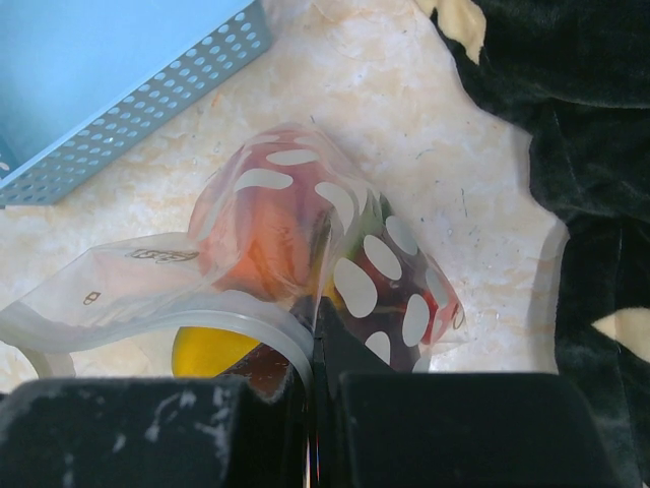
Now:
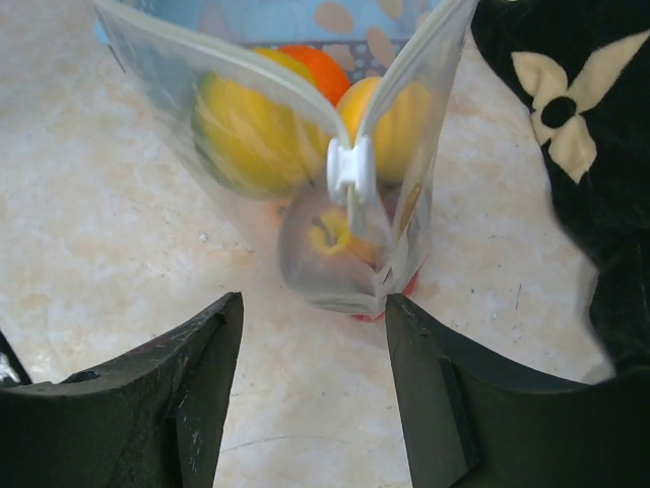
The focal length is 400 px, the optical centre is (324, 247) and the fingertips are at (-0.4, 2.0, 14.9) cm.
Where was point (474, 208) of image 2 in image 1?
[391, 134]
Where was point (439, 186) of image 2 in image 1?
[347, 130]
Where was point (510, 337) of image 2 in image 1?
[470, 243]
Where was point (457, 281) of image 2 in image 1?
[405, 217]
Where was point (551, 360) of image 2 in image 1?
[512, 244]
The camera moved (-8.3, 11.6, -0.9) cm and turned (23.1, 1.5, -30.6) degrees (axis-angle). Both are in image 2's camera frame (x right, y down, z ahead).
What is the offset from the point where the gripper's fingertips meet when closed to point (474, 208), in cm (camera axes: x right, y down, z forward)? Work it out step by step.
Same point in image 1: (391, 134)
Lens distortion: small
Without the rotation = (391, 134) rotated by (-23.1, -1.5, 30.6) degrees = (385, 337)
Parallax in y = 337 − 208 = 129 px
Pixels from centre = 337 − 247 = 90 px
Depth = (focal length × move down − pixels from centre × move ahead) / parallax = (400 × 11.6 − 90 × (-0.9)) / 129 = (4640 − (-81)) / 129 = 4721 / 129 = 36.6 cm
Right of the camera = (x − centre x) × depth / focal length = (474 − 324) × 36.6 / 400 = 13.7 cm
Down from the camera = (y − centre y) × depth / focal length = (208 − 247) × 36.6 / 400 = -3.6 cm
From the fingertips = (right, down, depth) − fingertips = (13.7, -3.6, 36.6) − (-0.4, 2.0, 14.9) = (14.1, -5.6, 21.7) cm
If I closed now, would that point be between the fingertips? no
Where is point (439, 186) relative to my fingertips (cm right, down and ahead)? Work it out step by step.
Same point in image 1: (347, 130)
Lens distortion: small
Without the rotation = (347, 130) rotated by (-23.1, -1.5, 30.6) degrees = (349, 312)
Parallax in y = 312 − 186 = 126 px
Pixels from centre = 312 − 247 = 65 px
Depth = (focal length × move down − pixels from centre × move ahead) / parallax = (400 × 11.6 − 65 × (-0.9)) / 126 = (4640 − (-58.5)) / 126 = 4698.5 / 126 = 37.3 cm
Right of the camera = (x − centre x) × depth / focal length = (439 − 324) × 37.3 / 400 = 10.7 cm
Down from the camera = (y − centre y) × depth / focal length = (186 − 247) × 37.3 / 400 = -5.7 cm
From the fingertips = (right, down, depth) − fingertips = (10.7, -5.7, 37.3) − (-0.4, 2.0, 14.9) = (11.1, -7.7, 22.4) cm
If I closed now, would that point be between the fingertips? no
